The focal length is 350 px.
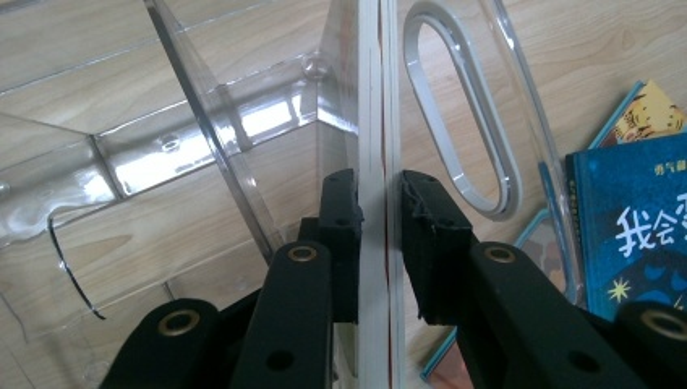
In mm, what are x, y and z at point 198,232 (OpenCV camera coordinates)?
(-92, 24, 223)

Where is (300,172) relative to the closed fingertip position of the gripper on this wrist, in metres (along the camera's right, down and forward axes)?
(-0.038, -0.016, 0.120)

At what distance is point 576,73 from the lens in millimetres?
262

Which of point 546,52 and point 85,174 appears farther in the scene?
point 546,52

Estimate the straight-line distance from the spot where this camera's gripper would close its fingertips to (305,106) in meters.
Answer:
0.136

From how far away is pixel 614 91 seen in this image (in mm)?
268

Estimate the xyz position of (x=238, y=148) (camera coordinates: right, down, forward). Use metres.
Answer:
(-0.067, -0.030, 0.224)

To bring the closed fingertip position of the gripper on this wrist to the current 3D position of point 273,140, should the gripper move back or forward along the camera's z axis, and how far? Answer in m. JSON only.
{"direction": "forward", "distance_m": 0.116}

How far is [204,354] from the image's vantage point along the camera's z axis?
54 mm

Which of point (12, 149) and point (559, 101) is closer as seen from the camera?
point (12, 149)

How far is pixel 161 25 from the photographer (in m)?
0.095

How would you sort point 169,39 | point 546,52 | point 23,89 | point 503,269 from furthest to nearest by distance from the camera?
point 546,52
point 23,89
point 169,39
point 503,269

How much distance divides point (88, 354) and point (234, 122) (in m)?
0.170

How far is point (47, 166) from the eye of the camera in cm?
20.6

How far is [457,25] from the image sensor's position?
0.338 feet

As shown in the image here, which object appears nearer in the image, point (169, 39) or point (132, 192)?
point (169, 39)

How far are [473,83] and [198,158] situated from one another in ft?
0.568

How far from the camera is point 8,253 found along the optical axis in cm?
20.6

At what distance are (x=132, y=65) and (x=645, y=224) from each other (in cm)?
35.6

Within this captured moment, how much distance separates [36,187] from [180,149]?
0.084m

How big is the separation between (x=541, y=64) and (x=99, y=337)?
352 millimetres

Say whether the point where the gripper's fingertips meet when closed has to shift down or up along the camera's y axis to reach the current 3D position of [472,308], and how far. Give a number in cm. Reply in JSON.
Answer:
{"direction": "down", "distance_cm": 2.3}

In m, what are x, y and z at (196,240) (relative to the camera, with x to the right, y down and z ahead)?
(-0.093, 0.029, 0.223)

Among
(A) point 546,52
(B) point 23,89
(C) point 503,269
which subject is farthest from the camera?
(A) point 546,52

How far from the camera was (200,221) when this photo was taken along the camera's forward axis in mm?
223

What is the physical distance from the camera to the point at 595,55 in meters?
0.264

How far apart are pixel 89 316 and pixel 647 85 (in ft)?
1.331
